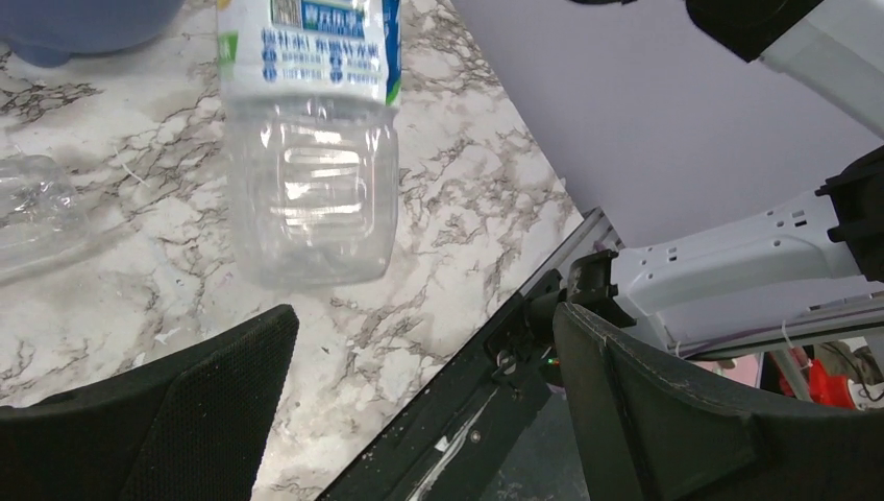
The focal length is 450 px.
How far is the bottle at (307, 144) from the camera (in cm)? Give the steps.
True span ≈ 6.1 cm
Opposite edges: (224, 144), (397, 144)
Apparent span = 397 - 224 = 173 px
Distance = focal length * true span / apparent span = 450 * 6.1 / 173 = 15.9 cm
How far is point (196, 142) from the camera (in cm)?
40.3
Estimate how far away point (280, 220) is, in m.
0.158
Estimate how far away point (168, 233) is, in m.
0.365
